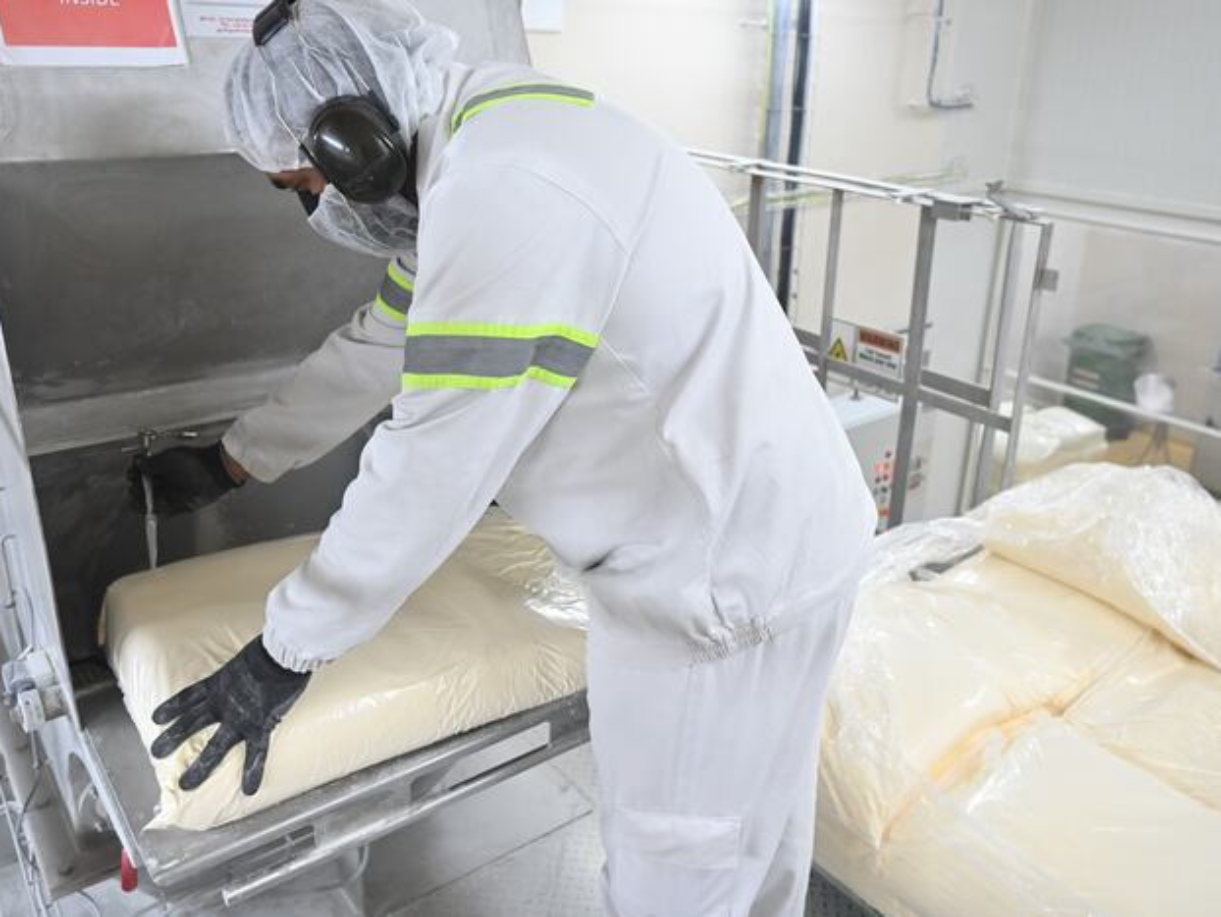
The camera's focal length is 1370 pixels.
The z-distance from the camera to the black glove at (232, 713) is 1.8 m.
The direct distance between the white face mask at (368, 224) and the black glove at (232, 713) works out to 0.6 m.
In camera coordinates, the white face mask has a depth of 1.7 m.
